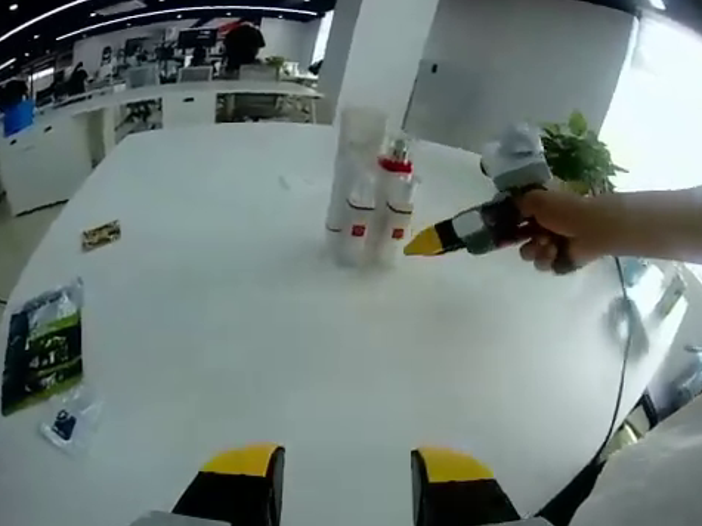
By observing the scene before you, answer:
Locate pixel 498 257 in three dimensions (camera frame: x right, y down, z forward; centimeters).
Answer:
(25.9, -1.5, 50.8)

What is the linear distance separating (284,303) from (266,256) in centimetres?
8.5

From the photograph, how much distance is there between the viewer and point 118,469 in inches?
5.53

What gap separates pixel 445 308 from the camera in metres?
0.36

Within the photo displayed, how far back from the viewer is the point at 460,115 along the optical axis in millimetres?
2760

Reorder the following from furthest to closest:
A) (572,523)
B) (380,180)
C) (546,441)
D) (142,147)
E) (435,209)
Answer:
1. (142,147)
2. (435,209)
3. (380,180)
4. (546,441)
5. (572,523)

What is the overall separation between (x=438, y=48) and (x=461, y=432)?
3.71 m

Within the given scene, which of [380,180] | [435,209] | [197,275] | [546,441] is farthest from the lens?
[435,209]

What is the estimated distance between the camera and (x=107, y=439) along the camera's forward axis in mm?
155

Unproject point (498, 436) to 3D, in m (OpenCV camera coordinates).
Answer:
(0.136, 0.153, 0.229)

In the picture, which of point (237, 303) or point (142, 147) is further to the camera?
point (142, 147)

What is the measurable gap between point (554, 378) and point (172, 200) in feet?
2.02

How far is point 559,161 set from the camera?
2.731 ft

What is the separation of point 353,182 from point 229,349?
0.22 meters

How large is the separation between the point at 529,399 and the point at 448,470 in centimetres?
25.8

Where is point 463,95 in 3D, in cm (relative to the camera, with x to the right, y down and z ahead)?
(110.1, -172.1, 267.3)

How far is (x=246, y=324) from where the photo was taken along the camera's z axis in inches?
11.09

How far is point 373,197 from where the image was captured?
0.34 metres

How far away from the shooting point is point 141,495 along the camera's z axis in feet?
0.43

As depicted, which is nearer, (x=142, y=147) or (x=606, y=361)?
(x=606, y=361)

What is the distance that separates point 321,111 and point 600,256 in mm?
2886

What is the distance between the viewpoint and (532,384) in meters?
0.29
